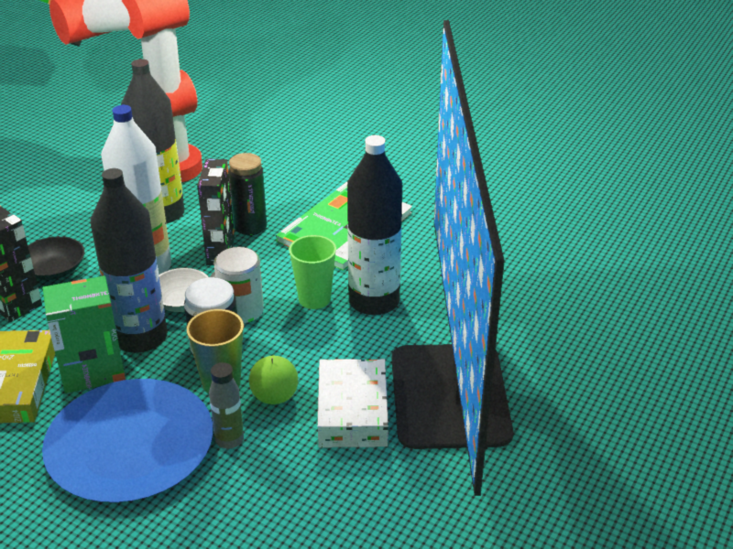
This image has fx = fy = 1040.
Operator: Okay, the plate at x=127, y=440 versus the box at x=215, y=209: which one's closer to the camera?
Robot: The plate, by the look of it.
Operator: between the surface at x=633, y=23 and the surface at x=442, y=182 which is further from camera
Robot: The surface at x=633, y=23 is the farther one.
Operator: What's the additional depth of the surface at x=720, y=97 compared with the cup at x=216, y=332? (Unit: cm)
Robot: The surface at x=720, y=97 is 76 centimeters farther back.
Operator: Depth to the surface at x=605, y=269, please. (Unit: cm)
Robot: It's roughly 185 centimeters from the lens.
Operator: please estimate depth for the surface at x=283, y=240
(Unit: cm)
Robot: Its depth is about 190 centimeters.
